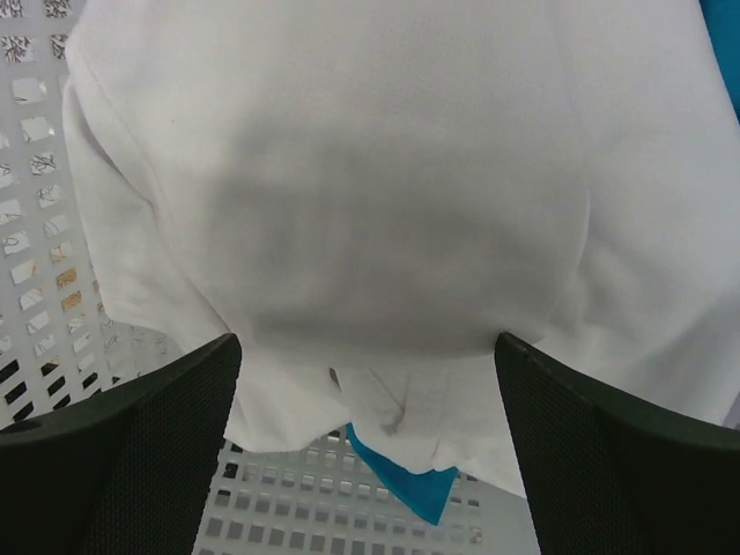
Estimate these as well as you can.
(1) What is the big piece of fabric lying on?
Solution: A surface with many holes
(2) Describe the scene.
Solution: A large white cloth, possibly a garment, lies loosely in what looks like a light plastic basket with rows of holes. Bits of blue material show beneath it and at the top right corner. Two dark gripper fingers reach in from the bottom corners.
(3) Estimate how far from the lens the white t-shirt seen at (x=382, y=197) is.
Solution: ~0.133 metres.
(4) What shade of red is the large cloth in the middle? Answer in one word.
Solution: White
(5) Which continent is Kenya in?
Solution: Africa
